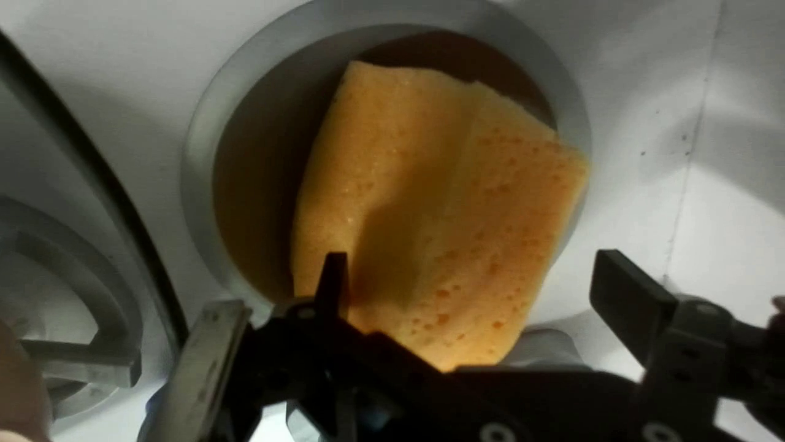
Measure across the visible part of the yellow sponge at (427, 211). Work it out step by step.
True size ~ 9.4 cm
Edges: (309, 158), (549, 266)
Apparent size = sqrt((549 - 309)**2 + (266 - 158)**2) = 263 px
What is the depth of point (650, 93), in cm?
16.8
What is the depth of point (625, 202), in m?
0.194
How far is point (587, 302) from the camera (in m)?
0.224
